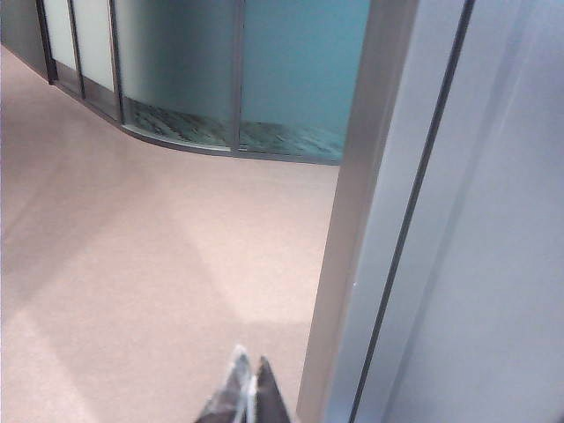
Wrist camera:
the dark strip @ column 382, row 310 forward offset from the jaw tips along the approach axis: 16.0 centimeters
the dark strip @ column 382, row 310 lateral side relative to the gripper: Right
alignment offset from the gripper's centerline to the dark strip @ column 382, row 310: 7.7 centimeters right, 12.7 centimeters down
